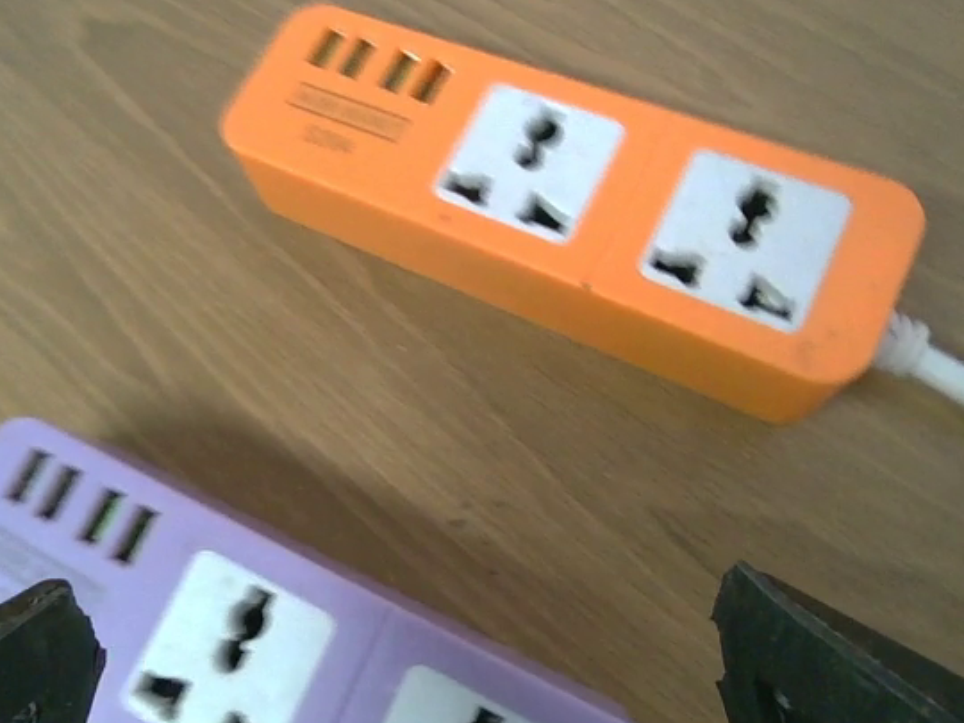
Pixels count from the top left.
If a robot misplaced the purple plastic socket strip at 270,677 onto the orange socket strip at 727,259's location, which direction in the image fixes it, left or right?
left
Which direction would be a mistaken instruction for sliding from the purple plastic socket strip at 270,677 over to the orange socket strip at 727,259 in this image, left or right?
left
